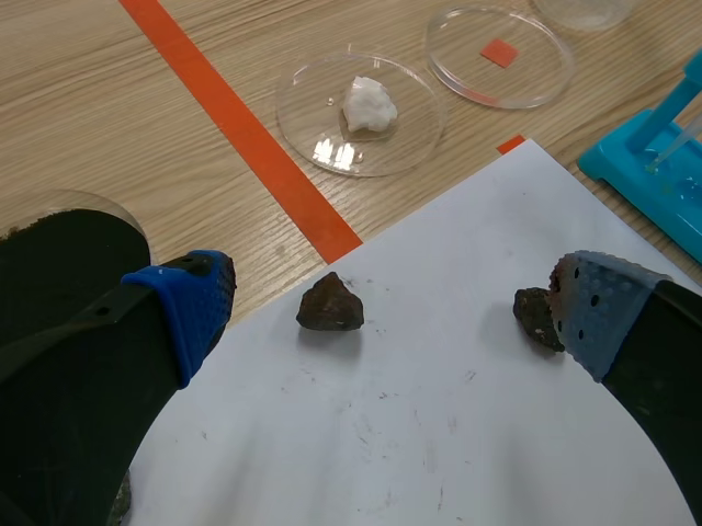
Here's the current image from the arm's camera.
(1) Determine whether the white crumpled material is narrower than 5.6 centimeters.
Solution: yes
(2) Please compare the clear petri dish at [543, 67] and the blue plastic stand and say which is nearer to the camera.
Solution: Closer: the blue plastic stand
